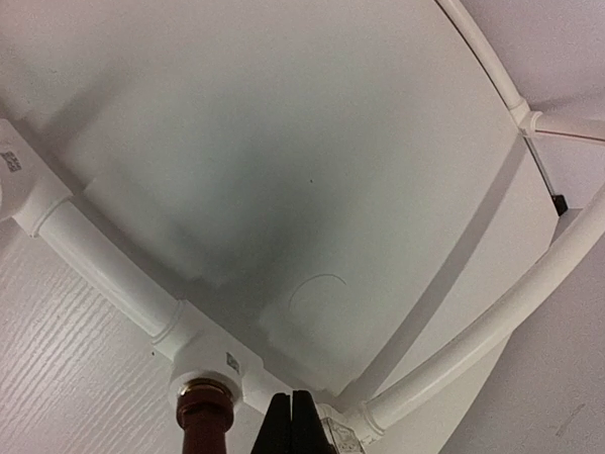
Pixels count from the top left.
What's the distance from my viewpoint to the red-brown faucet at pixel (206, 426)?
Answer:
5.0 in.
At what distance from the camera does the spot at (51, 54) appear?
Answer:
6.3 in.
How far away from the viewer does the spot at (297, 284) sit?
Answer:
9.2 in.
